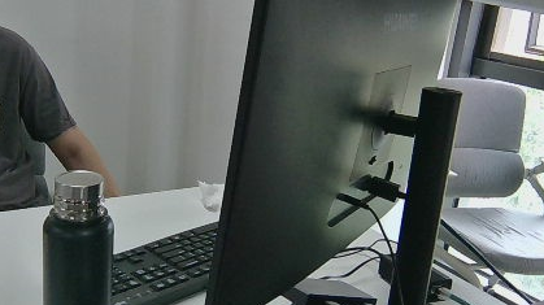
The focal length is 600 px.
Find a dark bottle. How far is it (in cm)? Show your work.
Location: (78, 230)
Opposite edges: (43, 279), (109, 279)
Size in the image = 109 - 43 = 66 px
True size ≈ 6.5 cm
Depth = focal length × true size / size in the image = 600 × 6.5 / 66 = 59.1 cm
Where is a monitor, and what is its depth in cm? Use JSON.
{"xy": [347, 42], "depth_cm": 54.3}
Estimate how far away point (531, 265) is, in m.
1.78
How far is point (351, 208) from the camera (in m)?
0.68
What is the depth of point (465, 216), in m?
2.04
